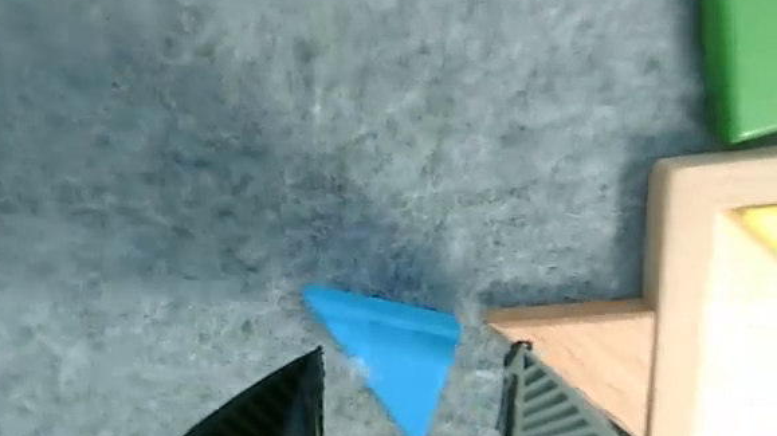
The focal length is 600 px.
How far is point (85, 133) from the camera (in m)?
0.127
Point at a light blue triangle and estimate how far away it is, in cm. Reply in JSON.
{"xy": [391, 348], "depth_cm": 13.4}
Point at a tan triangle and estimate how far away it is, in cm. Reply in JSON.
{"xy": [583, 336], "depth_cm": 13.0}
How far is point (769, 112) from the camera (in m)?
0.111
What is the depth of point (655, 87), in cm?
11.9
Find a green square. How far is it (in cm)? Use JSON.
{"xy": [740, 46], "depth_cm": 10.7}
